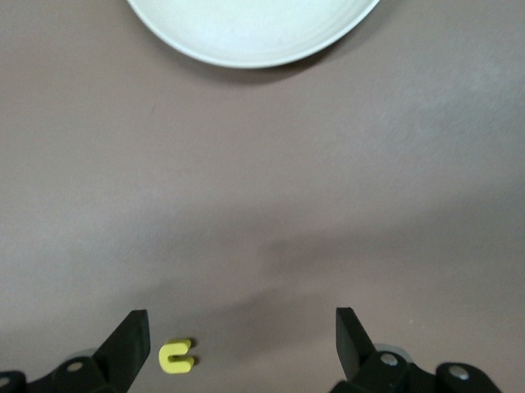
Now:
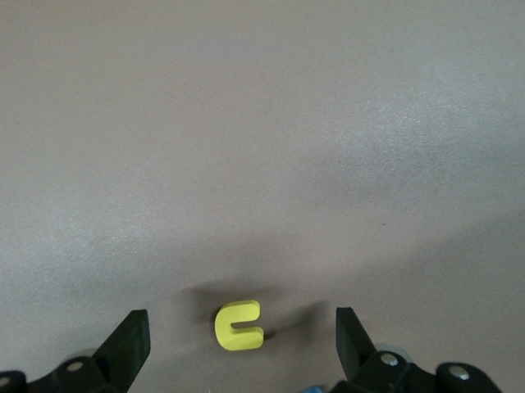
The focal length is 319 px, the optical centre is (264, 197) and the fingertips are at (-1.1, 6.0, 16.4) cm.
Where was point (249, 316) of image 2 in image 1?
[181, 351]
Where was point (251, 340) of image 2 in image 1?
[183, 366]
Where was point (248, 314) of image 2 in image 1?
[180, 350]
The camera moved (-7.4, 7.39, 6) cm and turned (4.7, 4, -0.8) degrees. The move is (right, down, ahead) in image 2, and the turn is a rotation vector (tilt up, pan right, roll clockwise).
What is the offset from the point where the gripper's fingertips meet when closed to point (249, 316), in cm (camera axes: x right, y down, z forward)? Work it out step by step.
Match in image 1: (181, 351)
Lens distortion: small
Without the rotation = (181, 351) rotated by (-4.7, -4, 0.8) degrees = (150, 387)
Parallax in x = 150 - 249 = -99 px
Pixels from centre = 150 - 264 = -114 px
Depth = (focal length * move right - pixels from centre * move ahead) / parallax = (319 * (-7.4) - (-114) * 6) / (-99) = (-2360.6 - (-684)) / (-99) = -1676.6 / (-99) = 16.9 cm
Right of the camera = (x - centre x) * depth / focal length = (249 - 264) * 16.9 / 319 = -0.8 cm
Down from the camera = (y - centre y) * depth / focal length = (316 - 197) * 16.9 / 319 = 6.3 cm
Offset = (right, down, depth) - fingertips = (-0.8, 6.3, 16.9) - (-1.1, 6.0, 16.4) = (0.3, 0.3, 0.5) cm
If I closed now, would that point be between the fingertips? maybe
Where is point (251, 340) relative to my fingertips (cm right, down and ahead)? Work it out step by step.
Match in image 1: (183, 366)
Lens distortion: small
Without the rotation = (183, 366) rotated by (-4.7, -4, 0.8) degrees = (151, 404)
Parallax in x = 151 - 251 = -100 px
Pixels from centre = 151 - 264 = -113 px
Depth = (focal length * move right - pixels from centre * move ahead) / parallax = (319 * (-7.4) - (-113) * 6) / (-100) = (-2360.6 - (-678)) / (-100) = -1682.6 / (-100) = 16.8 cm
Right of the camera = (x - centre x) * depth / focal length = (251 - 264) * 16.8 / 319 = -0.7 cm
Down from the camera = (y - centre y) * depth / focal length = (340 - 197) * 16.8 / 319 = 7.5 cm
Offset = (right, down, depth) - fingertips = (-0.7, 7.5, 16.8) - (-1.1, 6.0, 16.4) = (0.4, 1.5, 0.4) cm
If I closed now, would that point be between the fingertips? maybe
